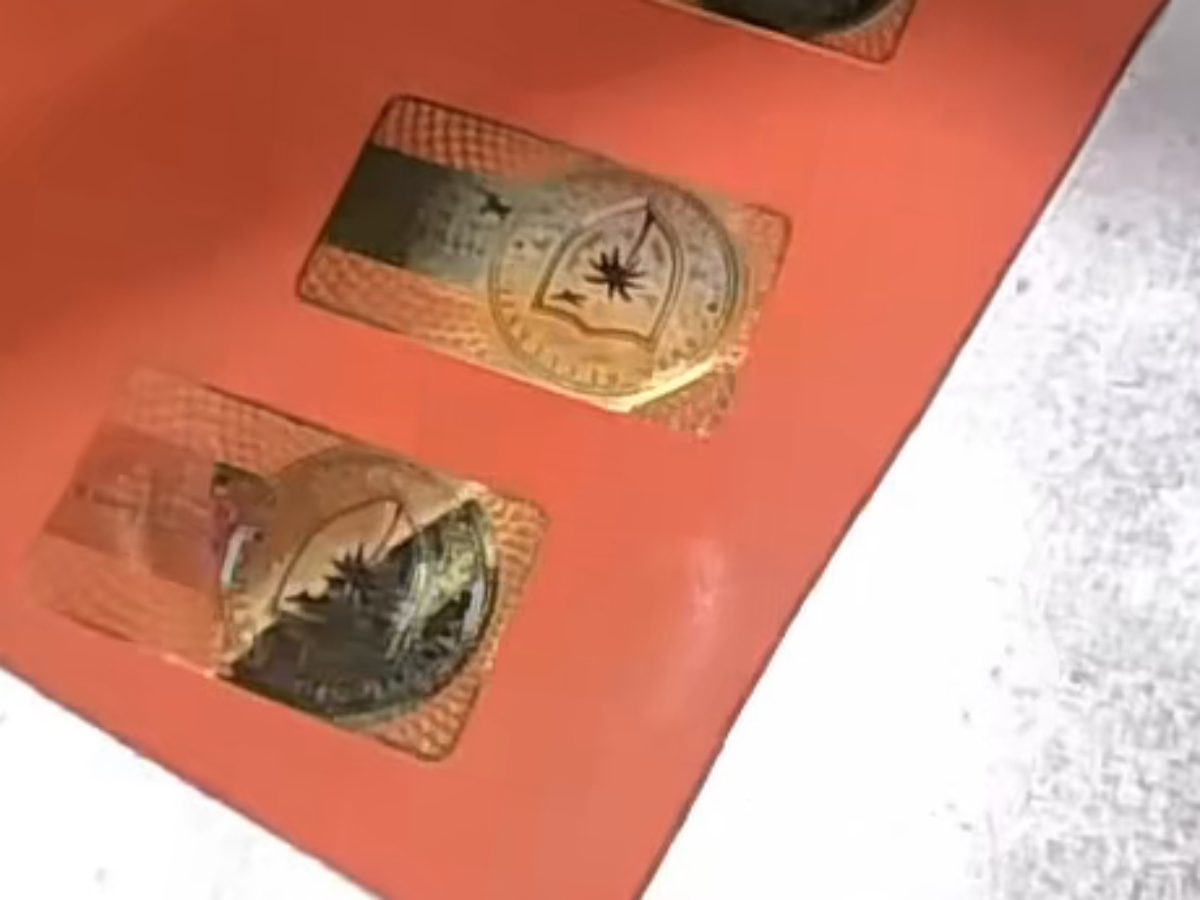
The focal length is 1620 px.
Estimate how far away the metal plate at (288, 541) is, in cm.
29.1
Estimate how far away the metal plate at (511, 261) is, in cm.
31.0
